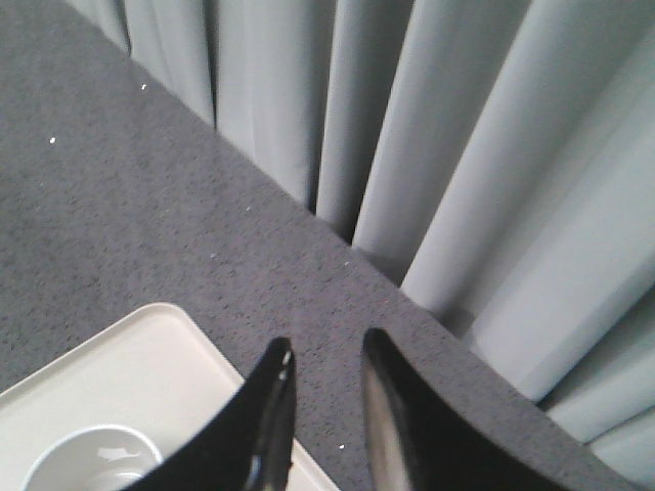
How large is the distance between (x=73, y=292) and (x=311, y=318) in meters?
0.250

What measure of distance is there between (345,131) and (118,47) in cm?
49.9

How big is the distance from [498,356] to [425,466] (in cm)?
49.7

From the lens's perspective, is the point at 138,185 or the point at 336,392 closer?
the point at 336,392

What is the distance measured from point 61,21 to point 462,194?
77.1cm

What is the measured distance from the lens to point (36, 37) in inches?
32.42

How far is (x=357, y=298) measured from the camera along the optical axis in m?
0.562

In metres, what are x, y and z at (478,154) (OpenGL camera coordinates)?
(0.125, 0.064, -0.411)

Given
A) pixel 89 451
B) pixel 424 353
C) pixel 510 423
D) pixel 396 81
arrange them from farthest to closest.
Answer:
pixel 424 353 → pixel 510 423 → pixel 396 81 → pixel 89 451

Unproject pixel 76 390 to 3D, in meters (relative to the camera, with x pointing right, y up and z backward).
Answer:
(-0.225, -0.142, -0.462)

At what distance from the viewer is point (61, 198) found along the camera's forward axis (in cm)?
61.3

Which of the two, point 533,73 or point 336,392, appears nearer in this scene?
point 533,73

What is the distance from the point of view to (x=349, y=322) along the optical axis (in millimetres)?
540

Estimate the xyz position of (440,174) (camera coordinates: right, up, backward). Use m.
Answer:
(0.117, 0.060, -0.510)

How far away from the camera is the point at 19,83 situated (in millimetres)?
746

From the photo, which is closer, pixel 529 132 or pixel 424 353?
pixel 529 132

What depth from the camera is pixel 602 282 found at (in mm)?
379

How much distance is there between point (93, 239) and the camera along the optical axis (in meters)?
0.577

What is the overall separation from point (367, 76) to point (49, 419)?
1.402 feet

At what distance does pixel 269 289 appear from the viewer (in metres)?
0.556

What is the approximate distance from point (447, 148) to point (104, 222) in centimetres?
39.8

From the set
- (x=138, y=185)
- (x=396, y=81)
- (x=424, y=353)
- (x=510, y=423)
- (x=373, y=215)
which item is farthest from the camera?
(x=138, y=185)

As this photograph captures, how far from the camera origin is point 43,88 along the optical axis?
2.443 ft
